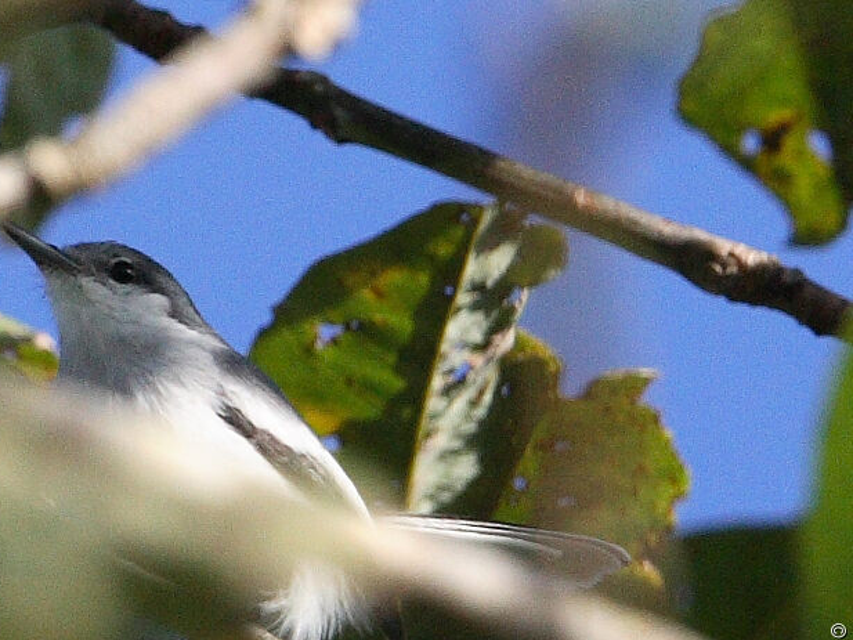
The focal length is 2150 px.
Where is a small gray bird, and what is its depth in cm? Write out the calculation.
Position in the image: (242, 423)
Opposite edges: (10, 235), (585, 584)
Span in the image = √((585 - 10)² + (584 - 235)²) = 673 px
Physical span ≈ 9.5 cm
Depth = focal length · physical span / span in the image = 2150 · 9.5 / 673 = 30.3 cm
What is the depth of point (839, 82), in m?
0.248
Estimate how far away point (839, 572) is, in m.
0.137
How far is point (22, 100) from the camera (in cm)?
26.5
